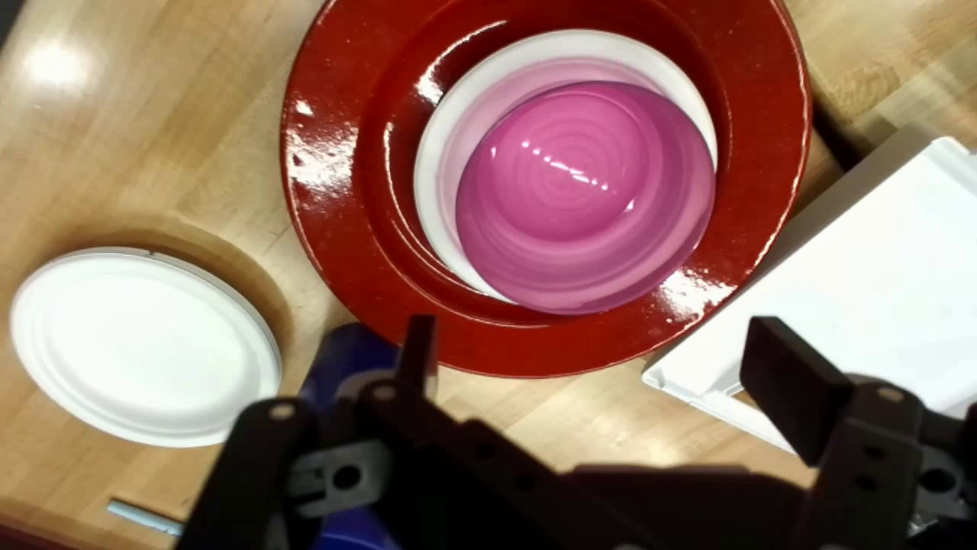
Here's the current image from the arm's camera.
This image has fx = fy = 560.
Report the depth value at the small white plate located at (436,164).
About 27.5 cm from the camera.

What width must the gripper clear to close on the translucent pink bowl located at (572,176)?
Somewhere near 11.8 cm.

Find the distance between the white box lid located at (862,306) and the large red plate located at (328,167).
It's about 32.3 cm.

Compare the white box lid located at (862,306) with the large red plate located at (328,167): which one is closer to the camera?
I'd say the large red plate.

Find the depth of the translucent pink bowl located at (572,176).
Roughly 29.6 cm from the viewpoint.

